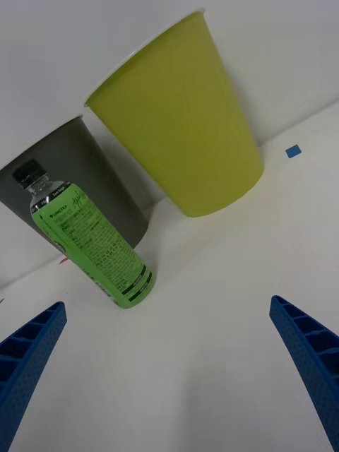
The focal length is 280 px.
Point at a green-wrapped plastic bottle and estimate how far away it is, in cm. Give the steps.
Position in the image: (92, 243)
Opposite edges: (60, 251), (102, 214)
Span in pixels = √((102 - 60)² + (251 - 214)²) = 56 px
Real span ≈ 6.4 cm
Distance from the camera = focal length · real span / span in pixels = 280 · 6.4 / 56 = 32.0 cm
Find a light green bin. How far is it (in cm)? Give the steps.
Position in the image: (180, 116)
Opposite edges: (138, 52), (256, 181)
Span in pixels = √((256 - 138)² + (181 - 52)²) = 175 px
Real span ≈ 23.5 cm
Distance from the camera = focal length · real span / span in pixels = 280 · 23.5 / 175 = 37.6 cm
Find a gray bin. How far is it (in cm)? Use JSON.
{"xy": [85, 180], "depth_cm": 43.6}
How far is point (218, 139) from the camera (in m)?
0.371
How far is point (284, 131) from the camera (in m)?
0.506
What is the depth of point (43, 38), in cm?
48.1
